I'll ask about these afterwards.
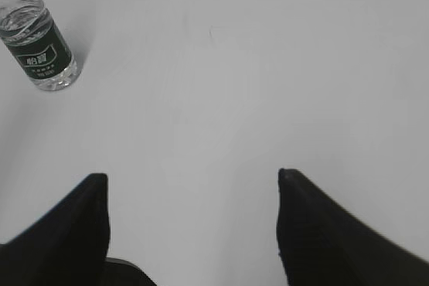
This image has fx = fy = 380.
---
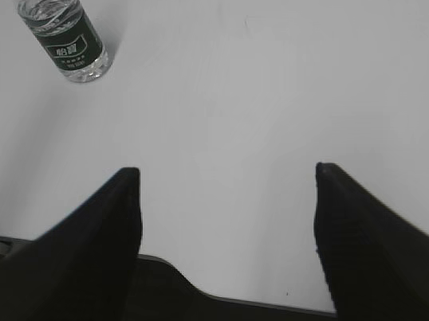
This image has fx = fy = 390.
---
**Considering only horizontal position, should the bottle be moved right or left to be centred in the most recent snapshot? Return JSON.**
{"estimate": "right"}

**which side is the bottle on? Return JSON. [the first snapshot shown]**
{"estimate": "left"}

